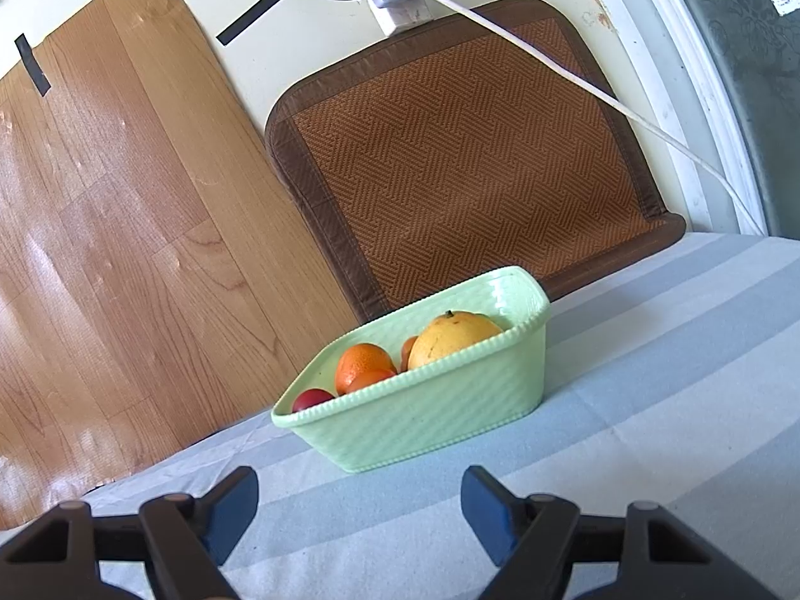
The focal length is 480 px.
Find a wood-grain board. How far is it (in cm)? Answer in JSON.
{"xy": [98, 280], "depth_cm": 50.8}
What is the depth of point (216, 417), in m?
0.553
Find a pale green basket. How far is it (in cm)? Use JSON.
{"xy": [489, 383], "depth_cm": 23.0}
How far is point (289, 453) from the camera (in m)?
0.357
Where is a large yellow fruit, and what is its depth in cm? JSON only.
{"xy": [451, 332], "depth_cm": 24.8}
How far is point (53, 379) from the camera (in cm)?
55.0
